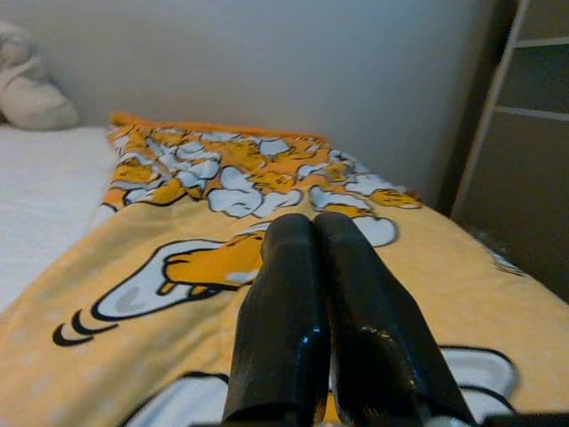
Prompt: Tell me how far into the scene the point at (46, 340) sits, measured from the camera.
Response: 27.6 cm

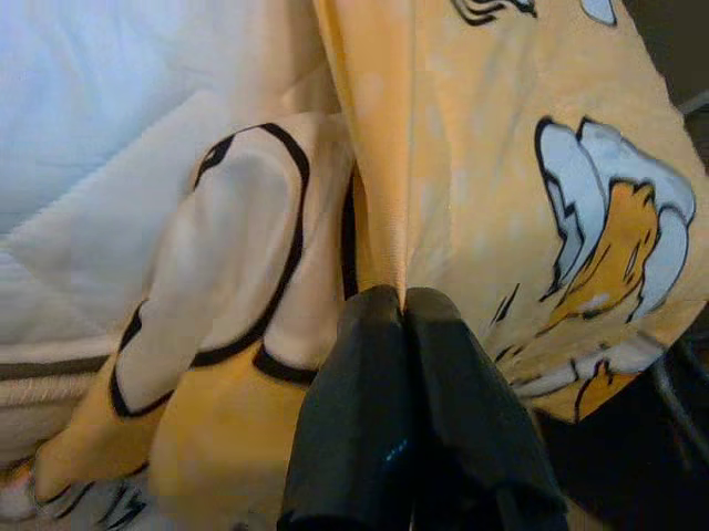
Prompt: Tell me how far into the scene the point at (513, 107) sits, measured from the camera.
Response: 21.7 cm

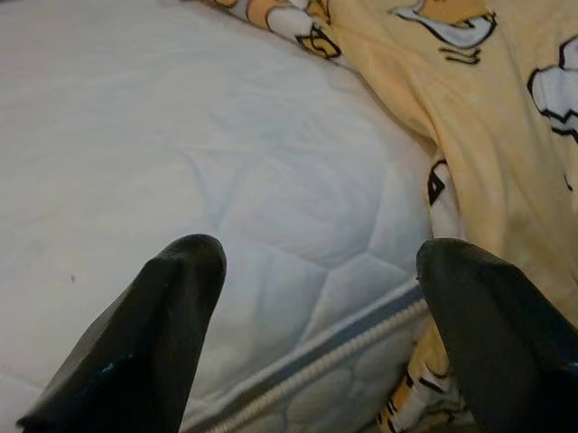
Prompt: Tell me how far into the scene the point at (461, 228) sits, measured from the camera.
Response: 30.0 cm

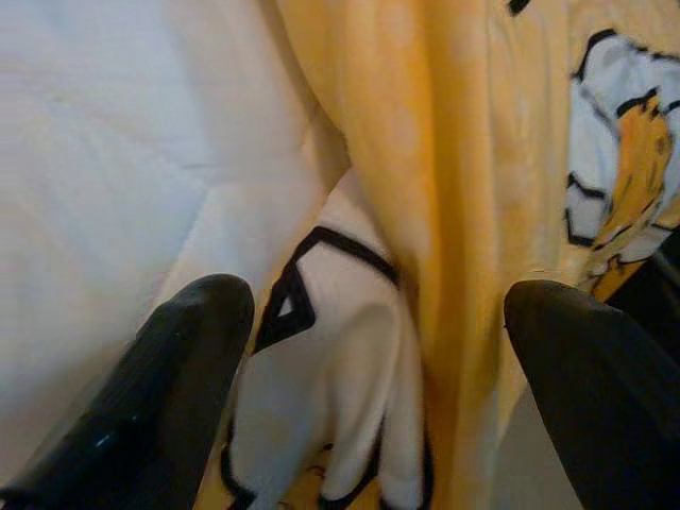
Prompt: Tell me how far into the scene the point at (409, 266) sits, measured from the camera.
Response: 11.1 cm

